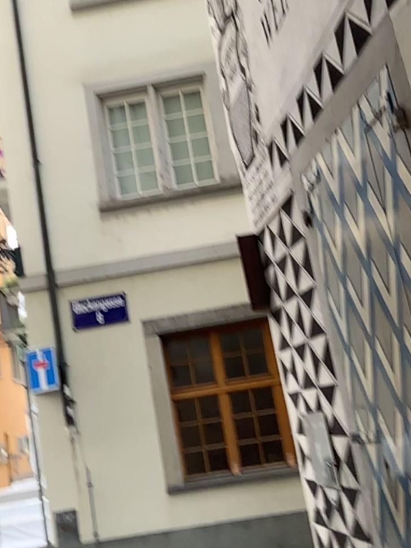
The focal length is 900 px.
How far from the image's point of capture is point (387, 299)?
3.71 metres

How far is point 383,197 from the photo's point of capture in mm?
3571

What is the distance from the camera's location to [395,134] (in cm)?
331

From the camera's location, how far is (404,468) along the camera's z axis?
386 centimetres
